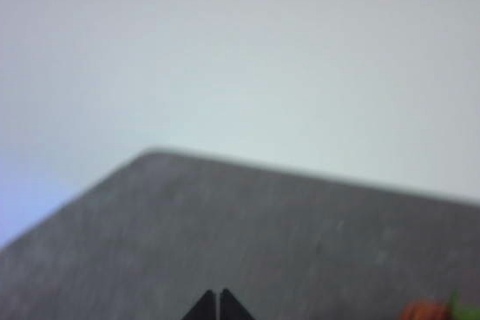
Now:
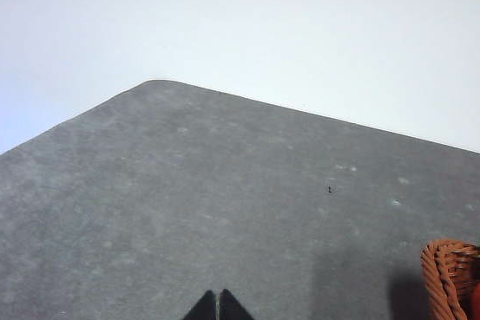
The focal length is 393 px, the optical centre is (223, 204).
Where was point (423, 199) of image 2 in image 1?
[406, 252]
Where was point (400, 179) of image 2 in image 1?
[385, 234]
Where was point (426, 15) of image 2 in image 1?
[393, 81]
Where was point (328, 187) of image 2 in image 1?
[317, 247]
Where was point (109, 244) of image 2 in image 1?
[116, 318]
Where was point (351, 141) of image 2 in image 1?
[336, 198]
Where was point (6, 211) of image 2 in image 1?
[21, 294]
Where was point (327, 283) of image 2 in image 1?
out of view
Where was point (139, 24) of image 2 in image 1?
[135, 103]
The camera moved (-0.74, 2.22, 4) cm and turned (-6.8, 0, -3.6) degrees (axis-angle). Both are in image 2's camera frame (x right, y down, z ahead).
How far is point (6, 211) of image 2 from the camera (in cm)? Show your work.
Match in image 1: (21, 294)
Lens distortion: small
With the camera's turn undone = (21, 294) rotated by (6.8, 0, 3.6) degrees = (21, 233)
Parallax in y = 233 − 211 = 22 px
Pixels from centre = 233 − 204 = 29 px
Depth = (focal length × move down − pixels from centre × move ahead) ÷ parallax = (393 × 2.22 − 29 × 4) ÷ 22 = (872.46 − 116) ÷ 22 = 756.46 ÷ 22 = 34.4 cm
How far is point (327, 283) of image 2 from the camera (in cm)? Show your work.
Match in image 1: out of view, so can't triangulate
Estimated depth ≈ 33.6 cm
